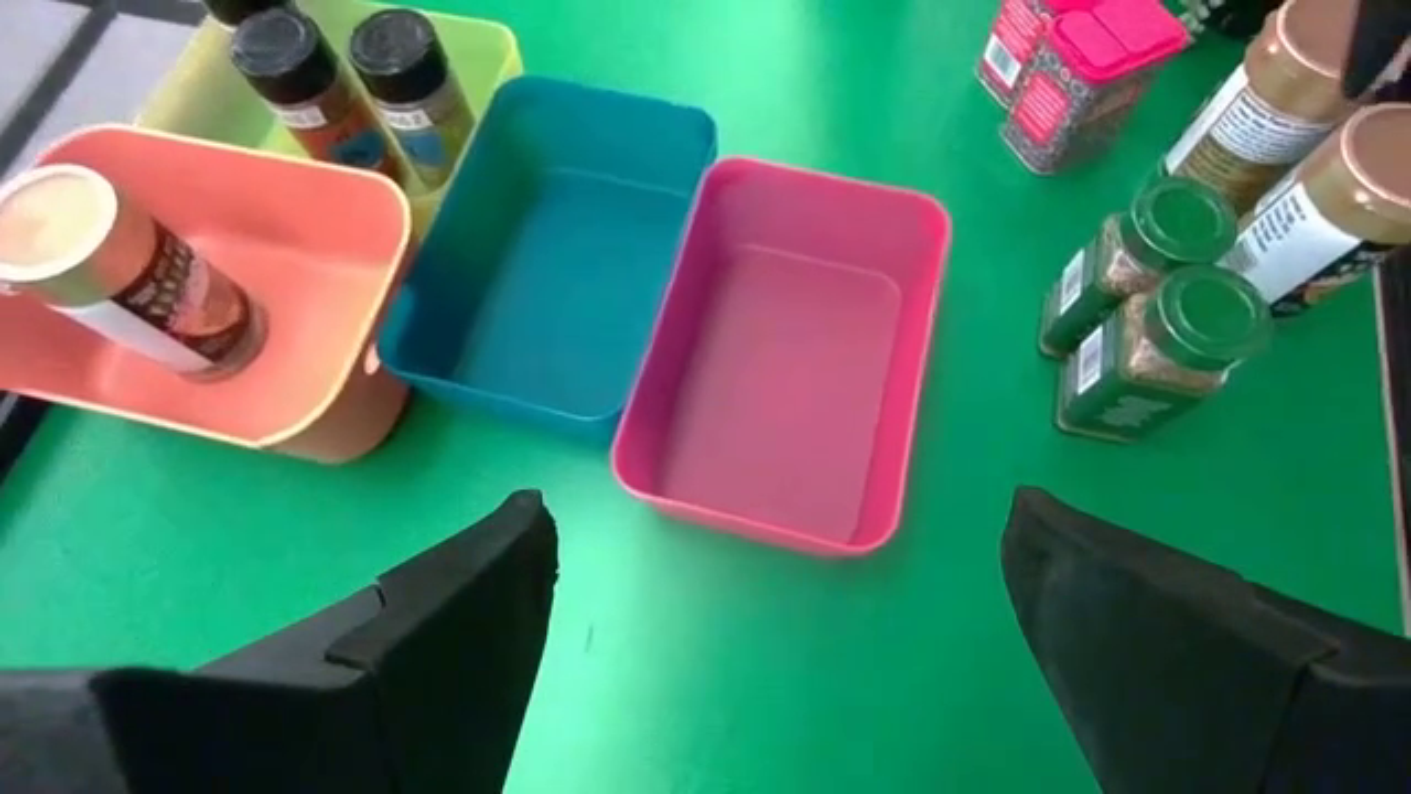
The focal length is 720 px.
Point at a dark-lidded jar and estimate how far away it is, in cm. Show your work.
Position in the image: (1154, 360)
Edge pixels: (1057, 416), (1258, 292)
Size in pixels = sqrt((1258 - 1057)^2 + (416 - 292)^2) = 236 px
Real size: about 10.7 cm
Depth = focal length * real size / size in pixels = 720 * 10.7 / 236 = 32.6 cm
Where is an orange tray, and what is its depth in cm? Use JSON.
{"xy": [296, 221], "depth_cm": 40.4}
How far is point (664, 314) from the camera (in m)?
0.342
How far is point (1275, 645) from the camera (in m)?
0.061
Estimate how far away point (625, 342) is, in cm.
40.7
